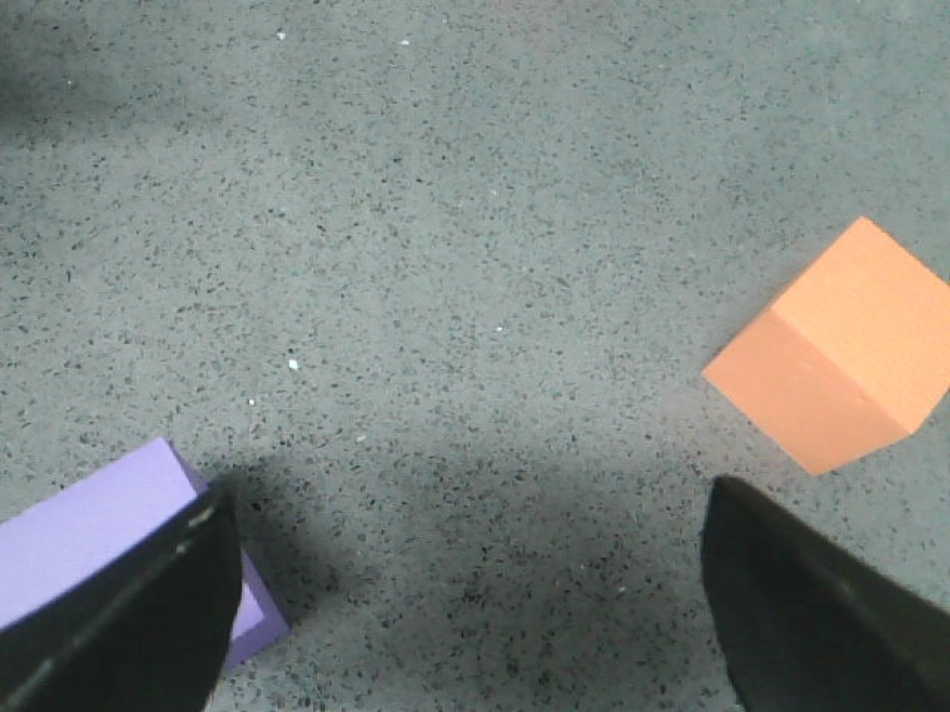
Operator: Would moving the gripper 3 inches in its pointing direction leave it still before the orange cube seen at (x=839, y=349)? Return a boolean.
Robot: true
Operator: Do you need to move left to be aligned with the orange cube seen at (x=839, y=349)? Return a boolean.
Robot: false
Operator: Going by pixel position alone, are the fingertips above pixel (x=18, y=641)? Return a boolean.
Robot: True.
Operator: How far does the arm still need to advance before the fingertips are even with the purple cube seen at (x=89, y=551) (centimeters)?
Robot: That'd be 6.3 centimeters.
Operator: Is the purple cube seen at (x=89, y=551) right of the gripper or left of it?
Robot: Hmm, left.
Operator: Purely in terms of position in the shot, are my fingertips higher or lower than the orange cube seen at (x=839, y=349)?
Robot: In the shot, the fingertips appear lower than the orange cube seen at (x=839, y=349).
